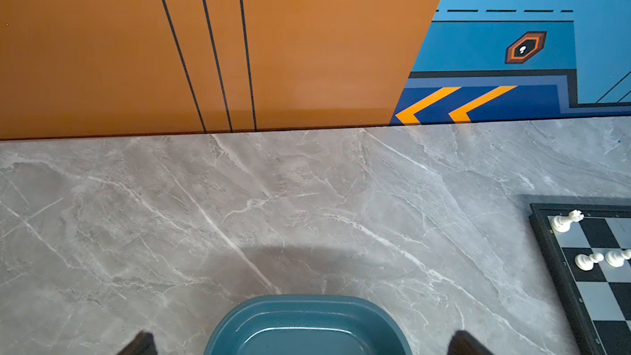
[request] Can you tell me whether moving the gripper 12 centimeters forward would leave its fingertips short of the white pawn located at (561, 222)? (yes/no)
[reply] Yes.
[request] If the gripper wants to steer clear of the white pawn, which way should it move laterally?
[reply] Left.
